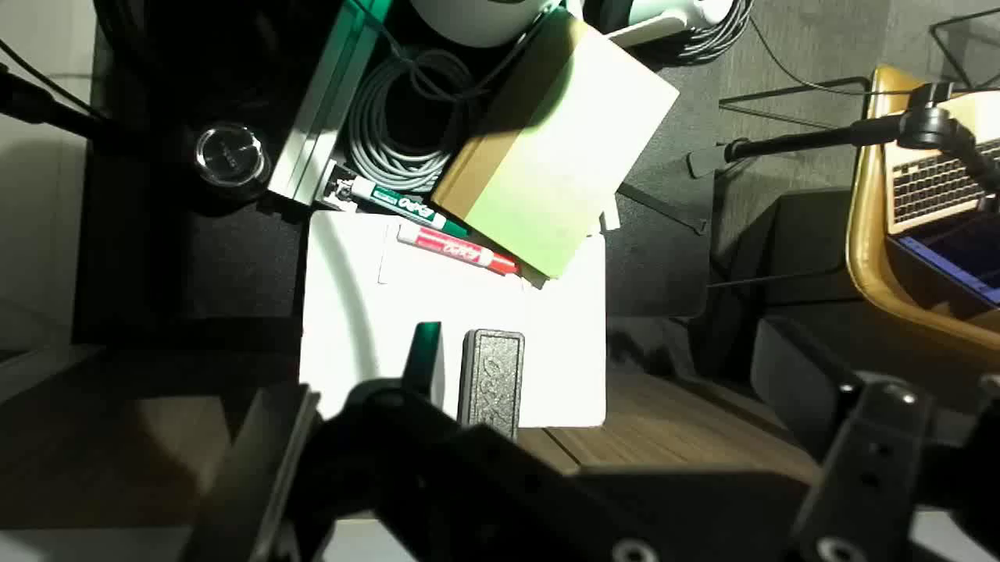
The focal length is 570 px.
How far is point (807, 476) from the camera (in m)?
1.04
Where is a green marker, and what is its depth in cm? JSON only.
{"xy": [348, 186], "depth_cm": 53.7}
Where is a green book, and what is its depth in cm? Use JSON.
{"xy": [581, 102], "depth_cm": 54.5}
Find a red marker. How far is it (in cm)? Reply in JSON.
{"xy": [418, 236], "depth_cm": 54.1}
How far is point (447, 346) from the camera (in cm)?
55.3
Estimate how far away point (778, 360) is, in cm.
14.8
